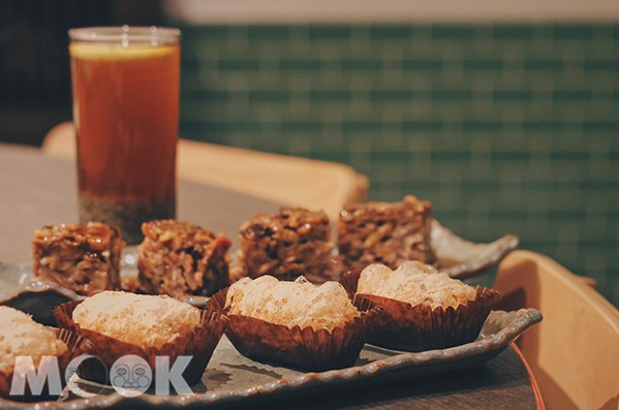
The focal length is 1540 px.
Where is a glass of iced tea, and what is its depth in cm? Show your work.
Location: (125, 123)
Opposite edges: (123, 26), (129, 243)
Size in pixels = √((129 − 123)² + (243 − 26)²) = 217 px
Actual size ≈ 13.6 cm
Distance from the camera = focal length × actual size ÷ size in pixels = 1540 × 13.6 ÷ 217 = 96.5 cm
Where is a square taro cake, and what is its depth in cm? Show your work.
Location: (288, 246)
Opposite edges: (241, 243), (333, 249)
Size in pixels = √((333 − 241)² + (249 − 243)²) = 92 px
Actual size ≈ 5.0 cm
Distance from the camera = focal length × actual size ÷ size in pixels = 1540 × 5.0 ÷ 92 = 83.7 cm
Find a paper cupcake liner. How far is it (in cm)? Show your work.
Location: (172, 350)
Opposite edges: (58, 323), (215, 346)
Size in pixels = √((215 − 58)² + (346 − 323)²) = 159 px
Actual size ≈ 6.8 cm
Distance from the camera = focal length × actual size ÷ size in pixels = 1540 × 6.8 ÷ 159 = 65.9 cm
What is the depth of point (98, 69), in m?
0.950
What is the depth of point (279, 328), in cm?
67.8
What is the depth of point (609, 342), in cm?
72.9
